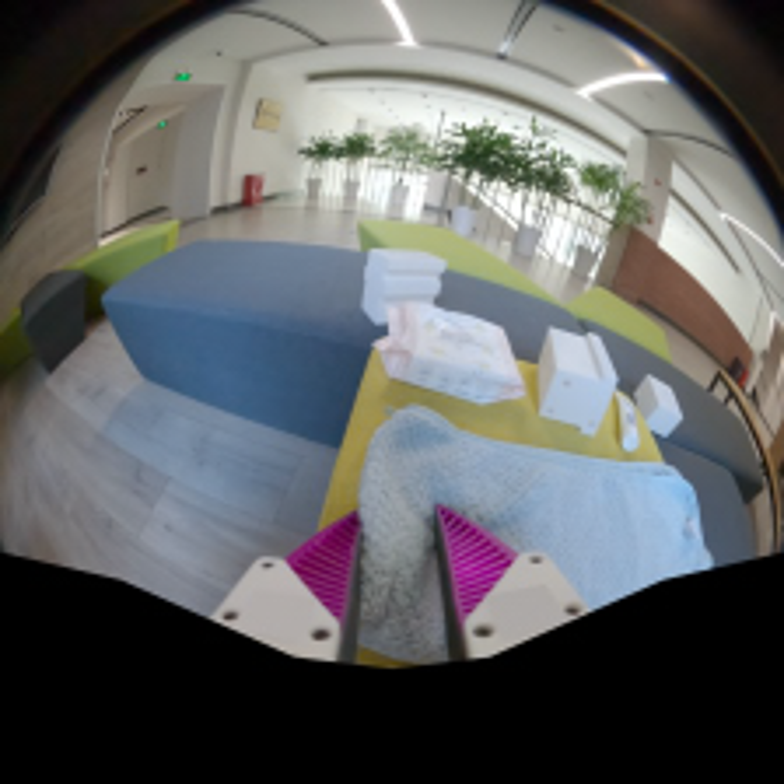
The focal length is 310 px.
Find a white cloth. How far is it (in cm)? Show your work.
Location: (460, 355)
Edges: (389, 335), (520, 373)
Apparent size = sqrt((520 - 389)**2 + (373 - 335)**2) = 136 px
Actual size ~ 14.1 cm
Depth = focal length * actual size / apparent size = 310 * 14.1 / 136 = 32.1 cm
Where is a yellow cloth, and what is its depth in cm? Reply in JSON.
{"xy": [512, 421], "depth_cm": 29.2}
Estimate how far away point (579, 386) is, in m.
0.27
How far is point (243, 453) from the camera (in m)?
0.69
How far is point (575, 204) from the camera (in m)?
3.03
